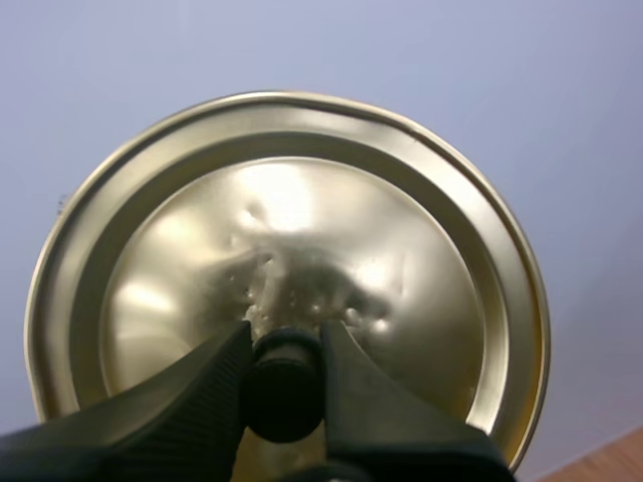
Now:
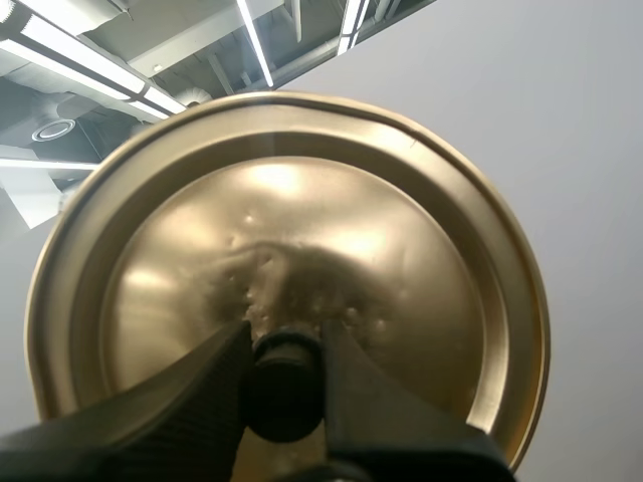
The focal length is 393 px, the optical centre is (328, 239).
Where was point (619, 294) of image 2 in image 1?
[557, 158]
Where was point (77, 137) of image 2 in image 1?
out of view
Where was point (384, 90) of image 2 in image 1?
out of view
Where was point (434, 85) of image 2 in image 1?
out of view
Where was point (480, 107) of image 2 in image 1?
out of view
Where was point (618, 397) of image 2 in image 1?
[543, 265]
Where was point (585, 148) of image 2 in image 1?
out of view
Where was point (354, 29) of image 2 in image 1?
out of view
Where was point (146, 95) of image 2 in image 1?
out of view
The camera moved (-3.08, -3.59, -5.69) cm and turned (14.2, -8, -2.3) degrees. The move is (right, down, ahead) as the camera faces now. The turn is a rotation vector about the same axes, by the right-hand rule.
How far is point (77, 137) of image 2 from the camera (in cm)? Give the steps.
Match in image 1: out of view, so can't triangulate
Depth ≈ 259.7 cm
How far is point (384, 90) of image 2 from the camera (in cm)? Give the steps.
Match in image 1: out of view, so can't triangulate
Depth ≈ 35.2 cm
